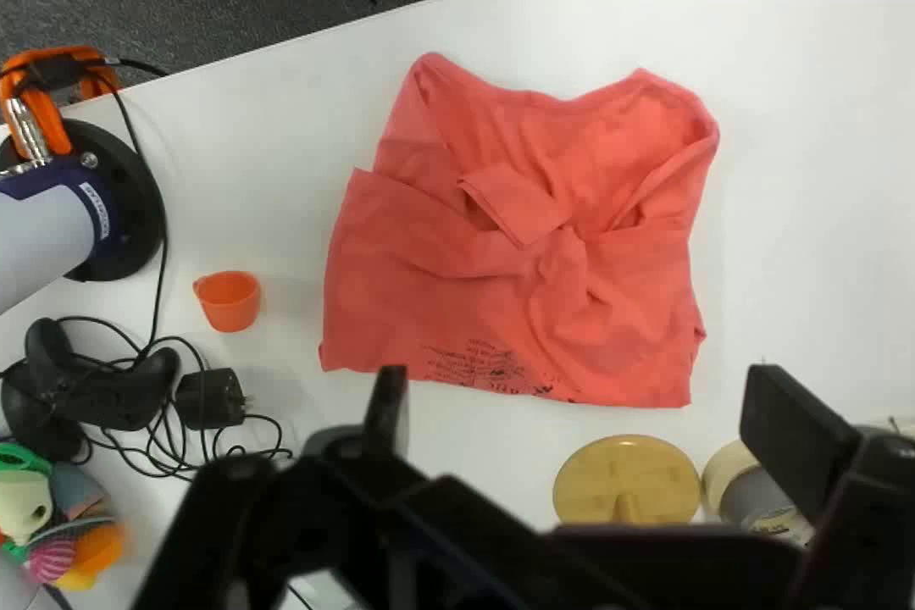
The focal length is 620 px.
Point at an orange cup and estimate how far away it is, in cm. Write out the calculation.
Location: (230, 306)
Edge pixels: (199, 302), (260, 302)
Size in the image = 260 - 199 = 61 px
True size ~ 5.7 cm
Distance from the camera = focal length * true size / size in the image = 620 * 5.7 / 61 = 57.9 cm
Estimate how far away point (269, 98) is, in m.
0.557
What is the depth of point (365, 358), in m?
0.649
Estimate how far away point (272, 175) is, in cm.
58.9
